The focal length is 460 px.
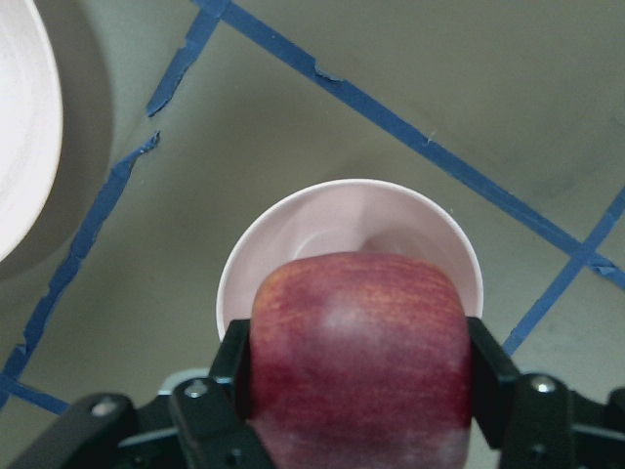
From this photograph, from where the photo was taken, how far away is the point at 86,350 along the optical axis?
0.255 m

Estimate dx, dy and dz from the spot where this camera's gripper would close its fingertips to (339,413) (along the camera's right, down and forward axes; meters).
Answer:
(-0.006, 0.011, -0.034)

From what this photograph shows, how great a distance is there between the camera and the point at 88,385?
26.1 cm

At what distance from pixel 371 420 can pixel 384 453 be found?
0.010 m

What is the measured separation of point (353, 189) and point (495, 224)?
0.091m

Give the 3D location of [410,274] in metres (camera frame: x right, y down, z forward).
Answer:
(0.027, 0.012, 0.138)

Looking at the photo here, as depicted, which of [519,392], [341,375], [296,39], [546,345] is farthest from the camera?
[546,345]

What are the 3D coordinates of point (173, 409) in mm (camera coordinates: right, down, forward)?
(-32, 38, 99)

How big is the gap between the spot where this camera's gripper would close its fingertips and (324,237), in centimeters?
9.8

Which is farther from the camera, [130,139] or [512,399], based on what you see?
[130,139]

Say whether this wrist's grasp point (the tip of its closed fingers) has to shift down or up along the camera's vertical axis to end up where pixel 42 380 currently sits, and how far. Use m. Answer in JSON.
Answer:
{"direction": "down", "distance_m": 0.045}

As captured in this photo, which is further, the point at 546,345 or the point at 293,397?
the point at 546,345

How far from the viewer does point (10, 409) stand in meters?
0.261

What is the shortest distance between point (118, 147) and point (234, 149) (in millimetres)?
58

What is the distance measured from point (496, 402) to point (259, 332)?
2.63 inches

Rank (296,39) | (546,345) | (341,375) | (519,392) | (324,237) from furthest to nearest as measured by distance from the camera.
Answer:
1. (546,345)
2. (324,237)
3. (296,39)
4. (341,375)
5. (519,392)

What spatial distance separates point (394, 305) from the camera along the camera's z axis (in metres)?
0.130

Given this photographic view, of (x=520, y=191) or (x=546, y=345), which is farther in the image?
(x=546, y=345)

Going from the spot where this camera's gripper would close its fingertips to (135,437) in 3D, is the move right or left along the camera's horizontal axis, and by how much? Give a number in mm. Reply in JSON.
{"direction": "left", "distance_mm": 51}

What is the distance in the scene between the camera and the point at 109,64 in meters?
0.219

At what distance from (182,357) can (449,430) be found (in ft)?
0.585

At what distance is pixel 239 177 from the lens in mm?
238

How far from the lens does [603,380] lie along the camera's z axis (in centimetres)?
28.9

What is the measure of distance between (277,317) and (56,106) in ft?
0.473

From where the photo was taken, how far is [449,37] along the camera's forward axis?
0.229 meters

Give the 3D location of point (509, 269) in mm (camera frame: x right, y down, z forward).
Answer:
(109, 21, 264)

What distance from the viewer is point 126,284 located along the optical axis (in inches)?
9.75
